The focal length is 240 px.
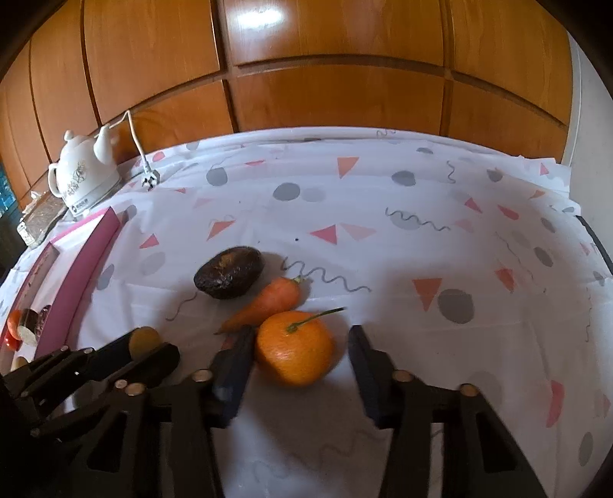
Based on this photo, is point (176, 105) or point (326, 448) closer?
point (326, 448)

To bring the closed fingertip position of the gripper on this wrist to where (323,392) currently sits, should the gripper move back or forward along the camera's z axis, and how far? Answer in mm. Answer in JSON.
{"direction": "back", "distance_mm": 22}

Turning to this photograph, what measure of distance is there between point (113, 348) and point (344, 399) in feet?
0.447

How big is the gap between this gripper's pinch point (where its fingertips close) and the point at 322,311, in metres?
0.020

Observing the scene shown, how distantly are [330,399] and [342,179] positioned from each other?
0.225 metres

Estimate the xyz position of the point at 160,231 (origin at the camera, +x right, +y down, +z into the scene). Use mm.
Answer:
(-152, -38, 221)

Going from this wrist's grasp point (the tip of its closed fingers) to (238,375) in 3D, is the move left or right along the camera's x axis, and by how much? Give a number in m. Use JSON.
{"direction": "left", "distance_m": 0.025}

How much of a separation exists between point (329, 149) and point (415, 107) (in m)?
0.184

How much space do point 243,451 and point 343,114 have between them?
0.438m

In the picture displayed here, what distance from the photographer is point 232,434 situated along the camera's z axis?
0.092 m

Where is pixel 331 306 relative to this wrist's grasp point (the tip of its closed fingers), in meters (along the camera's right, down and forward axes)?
(0.018, -0.012, 0.016)

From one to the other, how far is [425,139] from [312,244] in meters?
0.311

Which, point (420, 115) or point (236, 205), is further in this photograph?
point (420, 115)

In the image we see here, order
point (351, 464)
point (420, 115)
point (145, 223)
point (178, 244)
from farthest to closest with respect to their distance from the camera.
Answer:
1. point (420, 115)
2. point (145, 223)
3. point (178, 244)
4. point (351, 464)

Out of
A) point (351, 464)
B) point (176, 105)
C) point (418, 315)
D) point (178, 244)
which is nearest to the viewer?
point (351, 464)

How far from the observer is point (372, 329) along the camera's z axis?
0.130m

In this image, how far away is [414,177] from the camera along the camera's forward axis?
0.792 feet

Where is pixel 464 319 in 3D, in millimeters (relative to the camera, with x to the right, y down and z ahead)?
(107, 34, 125)

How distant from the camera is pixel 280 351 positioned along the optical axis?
9.8cm

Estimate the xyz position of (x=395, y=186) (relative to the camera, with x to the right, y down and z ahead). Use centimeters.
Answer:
(10.6, -9.0, 23.7)

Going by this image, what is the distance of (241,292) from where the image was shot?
14.3cm

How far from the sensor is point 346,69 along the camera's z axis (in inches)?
10.84

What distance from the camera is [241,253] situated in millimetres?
149

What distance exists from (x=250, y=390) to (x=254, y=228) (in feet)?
0.465

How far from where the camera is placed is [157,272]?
0.586 ft

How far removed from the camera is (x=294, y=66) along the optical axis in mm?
283

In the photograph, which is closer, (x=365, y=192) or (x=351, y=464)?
(x=351, y=464)
